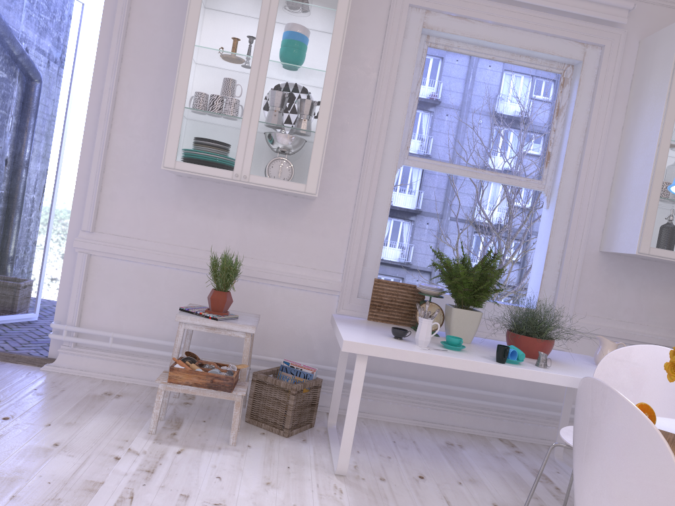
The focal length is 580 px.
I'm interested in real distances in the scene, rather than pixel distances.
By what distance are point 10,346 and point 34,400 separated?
39.9 inches

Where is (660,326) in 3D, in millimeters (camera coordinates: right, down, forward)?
(2041, 464, 3690)

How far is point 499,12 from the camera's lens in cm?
350

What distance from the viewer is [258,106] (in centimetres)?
304

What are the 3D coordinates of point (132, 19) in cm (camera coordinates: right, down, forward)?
(-118, -134, 335)

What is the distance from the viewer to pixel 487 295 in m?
2.94

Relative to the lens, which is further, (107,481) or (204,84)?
(204,84)

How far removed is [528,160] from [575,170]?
0.94 ft

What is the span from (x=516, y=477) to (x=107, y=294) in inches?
97.1

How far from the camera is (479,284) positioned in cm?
301

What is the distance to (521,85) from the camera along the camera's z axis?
3.69 m

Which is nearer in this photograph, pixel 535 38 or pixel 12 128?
pixel 535 38

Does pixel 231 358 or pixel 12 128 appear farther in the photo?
pixel 12 128

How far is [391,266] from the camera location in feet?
22.7

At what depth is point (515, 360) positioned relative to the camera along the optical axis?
104 inches

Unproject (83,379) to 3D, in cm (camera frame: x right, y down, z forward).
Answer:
(-144, 72, 331)

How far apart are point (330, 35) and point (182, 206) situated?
4.21 feet

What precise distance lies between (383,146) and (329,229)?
0.60m

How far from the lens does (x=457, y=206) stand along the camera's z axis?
695 cm

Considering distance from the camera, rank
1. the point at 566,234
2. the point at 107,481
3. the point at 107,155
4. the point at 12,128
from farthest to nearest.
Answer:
the point at 12,128
the point at 566,234
the point at 107,155
the point at 107,481

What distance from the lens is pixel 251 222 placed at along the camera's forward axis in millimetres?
3460

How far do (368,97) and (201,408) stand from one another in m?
2.02

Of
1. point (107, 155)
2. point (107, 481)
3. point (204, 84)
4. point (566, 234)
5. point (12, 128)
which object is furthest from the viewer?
point (12, 128)
